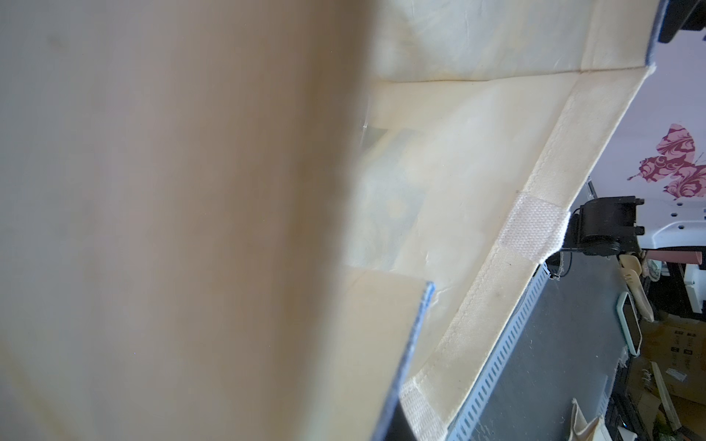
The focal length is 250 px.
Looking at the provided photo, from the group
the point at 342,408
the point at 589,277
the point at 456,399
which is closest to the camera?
the point at 342,408

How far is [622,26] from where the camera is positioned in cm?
14.8

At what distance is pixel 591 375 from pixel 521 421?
0.931 ft

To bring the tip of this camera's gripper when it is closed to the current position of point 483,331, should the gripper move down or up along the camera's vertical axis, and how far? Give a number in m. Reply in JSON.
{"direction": "down", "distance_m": 0.026}

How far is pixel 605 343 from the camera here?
0.614 m

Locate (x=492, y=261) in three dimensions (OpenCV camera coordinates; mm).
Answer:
(101, 34, 180)

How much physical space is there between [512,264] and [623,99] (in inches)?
4.59

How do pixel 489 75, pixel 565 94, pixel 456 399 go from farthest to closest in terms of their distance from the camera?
pixel 489 75 > pixel 565 94 > pixel 456 399

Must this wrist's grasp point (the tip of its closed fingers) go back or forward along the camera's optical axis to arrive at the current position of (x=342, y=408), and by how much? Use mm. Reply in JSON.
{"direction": "back", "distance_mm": 33}

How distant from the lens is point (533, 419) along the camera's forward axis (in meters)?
0.448

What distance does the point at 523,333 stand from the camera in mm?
454

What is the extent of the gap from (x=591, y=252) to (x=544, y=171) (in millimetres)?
395

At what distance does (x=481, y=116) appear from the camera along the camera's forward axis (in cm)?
20.4

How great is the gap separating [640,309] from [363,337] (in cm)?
108.9

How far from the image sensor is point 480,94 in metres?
0.208

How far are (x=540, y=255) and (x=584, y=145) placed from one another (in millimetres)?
73

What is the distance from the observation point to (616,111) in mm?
153

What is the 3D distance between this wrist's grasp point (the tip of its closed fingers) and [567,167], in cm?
17.6

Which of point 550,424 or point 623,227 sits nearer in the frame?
point 623,227

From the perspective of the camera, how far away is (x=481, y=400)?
38.2 centimetres

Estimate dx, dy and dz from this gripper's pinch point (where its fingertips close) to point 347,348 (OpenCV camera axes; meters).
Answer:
(-0.003, 0.001, 0.004)

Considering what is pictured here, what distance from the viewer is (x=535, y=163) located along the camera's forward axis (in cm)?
17.6

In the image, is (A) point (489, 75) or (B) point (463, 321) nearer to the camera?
(B) point (463, 321)

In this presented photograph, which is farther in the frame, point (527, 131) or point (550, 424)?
point (550, 424)

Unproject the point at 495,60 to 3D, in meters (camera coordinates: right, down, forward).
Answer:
(0.110, -0.112, 0.194)

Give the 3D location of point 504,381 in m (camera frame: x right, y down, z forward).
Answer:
(0.255, 0.270, 0.418)

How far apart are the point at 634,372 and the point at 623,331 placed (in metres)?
0.095
